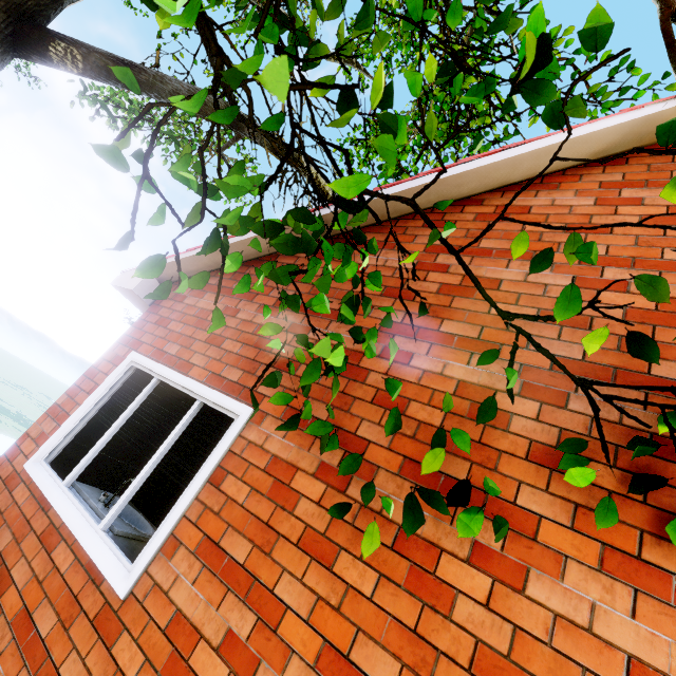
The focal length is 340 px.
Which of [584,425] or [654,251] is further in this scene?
[654,251]

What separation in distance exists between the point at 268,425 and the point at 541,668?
1956mm

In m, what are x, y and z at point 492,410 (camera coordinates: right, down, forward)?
(0.82, 0.39, 1.80)

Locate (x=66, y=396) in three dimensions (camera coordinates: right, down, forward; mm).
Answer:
(-2996, 646, 3723)

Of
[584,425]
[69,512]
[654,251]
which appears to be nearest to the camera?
[584,425]

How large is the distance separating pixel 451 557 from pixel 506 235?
2.60 m

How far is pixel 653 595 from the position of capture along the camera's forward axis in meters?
1.43

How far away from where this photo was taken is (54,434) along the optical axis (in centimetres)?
334

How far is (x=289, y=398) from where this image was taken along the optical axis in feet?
6.31

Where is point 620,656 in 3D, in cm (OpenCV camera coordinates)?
(113, 128, 135)

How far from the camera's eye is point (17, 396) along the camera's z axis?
115 feet

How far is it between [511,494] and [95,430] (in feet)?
14.6

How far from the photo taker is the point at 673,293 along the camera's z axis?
7.22 ft

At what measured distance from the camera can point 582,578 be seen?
5.01 ft

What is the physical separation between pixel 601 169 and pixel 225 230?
352cm

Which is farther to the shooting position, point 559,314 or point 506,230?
point 506,230

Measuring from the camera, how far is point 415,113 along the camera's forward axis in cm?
903

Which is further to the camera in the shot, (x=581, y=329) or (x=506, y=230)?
(x=506, y=230)

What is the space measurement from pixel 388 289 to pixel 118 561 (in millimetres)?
2888

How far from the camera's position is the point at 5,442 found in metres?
19.4

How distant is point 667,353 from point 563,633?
1618 millimetres

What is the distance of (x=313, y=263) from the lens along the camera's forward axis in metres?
1.41

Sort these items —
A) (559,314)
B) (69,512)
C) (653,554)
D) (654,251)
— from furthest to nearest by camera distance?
(69,512)
(654,251)
(653,554)
(559,314)
